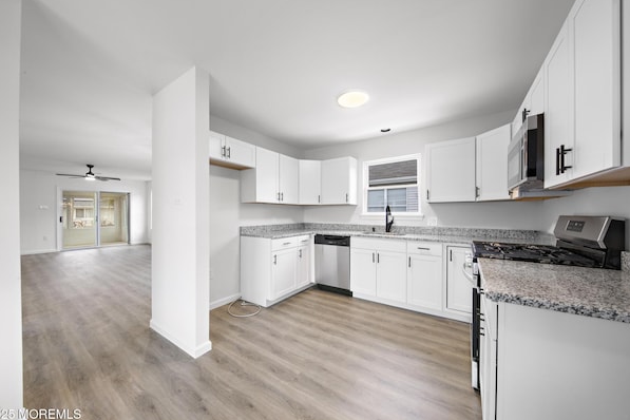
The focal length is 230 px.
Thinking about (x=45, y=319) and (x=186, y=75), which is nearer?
(x=186, y=75)

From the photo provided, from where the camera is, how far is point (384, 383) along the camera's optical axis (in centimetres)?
172

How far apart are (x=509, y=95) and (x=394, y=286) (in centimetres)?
255

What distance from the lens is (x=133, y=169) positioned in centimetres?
670

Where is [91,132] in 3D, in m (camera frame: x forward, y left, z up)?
(3.74, 3.65, 1.27)

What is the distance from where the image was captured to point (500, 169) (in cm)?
256

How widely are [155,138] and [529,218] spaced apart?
172 inches

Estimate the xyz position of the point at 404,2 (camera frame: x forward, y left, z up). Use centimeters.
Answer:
(142, -55, 127)

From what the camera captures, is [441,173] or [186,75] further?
[441,173]

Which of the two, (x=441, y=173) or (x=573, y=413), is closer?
(x=573, y=413)

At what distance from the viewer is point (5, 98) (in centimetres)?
123

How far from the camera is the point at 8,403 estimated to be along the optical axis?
4.10 feet

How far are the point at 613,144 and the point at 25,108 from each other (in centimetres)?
517

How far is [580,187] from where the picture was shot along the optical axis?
5.09ft

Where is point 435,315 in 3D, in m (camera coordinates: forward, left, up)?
(2.81, -1.45, -1.27)

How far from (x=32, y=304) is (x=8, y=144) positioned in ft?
10.8

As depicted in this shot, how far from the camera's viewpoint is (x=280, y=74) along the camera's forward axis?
215 centimetres

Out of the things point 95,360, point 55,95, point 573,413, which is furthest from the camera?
point 55,95

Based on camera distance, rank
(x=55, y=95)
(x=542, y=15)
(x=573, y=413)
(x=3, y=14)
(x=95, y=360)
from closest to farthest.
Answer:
(x=573, y=413)
(x=3, y=14)
(x=542, y=15)
(x=95, y=360)
(x=55, y=95)

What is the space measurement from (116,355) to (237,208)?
1984 millimetres

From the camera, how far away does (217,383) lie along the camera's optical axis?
5.62 ft

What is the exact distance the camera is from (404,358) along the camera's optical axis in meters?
2.01

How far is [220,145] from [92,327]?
96.7 inches
